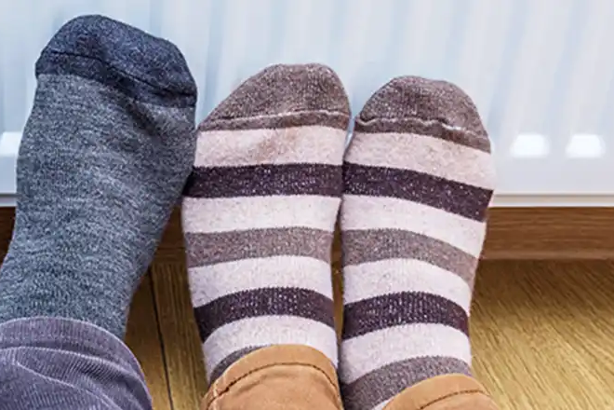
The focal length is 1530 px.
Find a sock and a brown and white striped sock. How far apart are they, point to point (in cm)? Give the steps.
Sock: at (93, 174), depth ≈ 95.1 cm
Brown and white striped sock: at (266, 215), depth ≈ 99.0 cm
Difference across the image ≈ 11.5 cm
Depth difference = 99.0 - 95.1 = 3.9 cm
Total distance = √(difference across the image² + depth difference²) = √(11.5² + 3.9²) = 12.1 cm
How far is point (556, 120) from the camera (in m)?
0.952
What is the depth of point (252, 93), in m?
0.957
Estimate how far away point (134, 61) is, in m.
0.924
